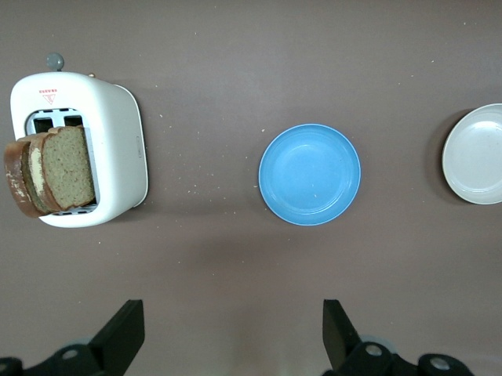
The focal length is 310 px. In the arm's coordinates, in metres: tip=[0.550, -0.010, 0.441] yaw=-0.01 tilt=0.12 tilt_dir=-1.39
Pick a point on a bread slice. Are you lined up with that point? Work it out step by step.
Bread slice: pixel (60, 166)
Where the gripper would land: (243, 176)
Gap right in the picture: about -0.231 m
Gap up in the picture: about 0.052 m
Picture right, in the arm's axes = (cos(yaw), sin(yaw)) = (cos(-0.01), sin(-0.01)) = (1.000, -0.010)
Picture up, in the arm's axes = (-sin(yaw), cos(yaw)) = (0.010, 1.000)
Move = gap right * picture right + gap up * picture up = -0.231 * (1.000, -0.010) + 0.052 * (0.010, 1.000) = (-0.230, 0.054) m
New position = tip + move = (0.550, -0.010) + (-0.230, 0.054) = (0.320, 0.044) m
Length of the move = sqrt((-0.230)^2 + 0.054^2) = 0.236 m
Lined up (within 0.02 m)? 0.236 >= 0.02, so no
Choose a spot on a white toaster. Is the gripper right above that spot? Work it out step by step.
White toaster: pixel (49, 99)
Where the gripper would land: (243, 176)
Gap right in the picture: about -0.259 m
Gap up in the picture: about 0.138 m
Picture right, in the arm's axes = (cos(yaw), sin(yaw)) = (cos(-0.01), sin(-0.01)) = (1.000, -0.010)
Picture up, in the arm's axes = (-sin(yaw), cos(yaw)) = (0.010, 1.000)
Move = gap right * picture right + gap up * picture up = -0.259 * (1.000, -0.010) + 0.138 * (0.010, 1.000) = (-0.258, 0.141) m
New position = tip + move = (0.550, -0.010) + (-0.258, 0.141) = (0.292, 0.131) m
Length of the move = sqrt((-0.258)^2 + 0.141^2) = 0.294 m
Lined up (within 0.02 m)? 0.294 >= 0.02, so no
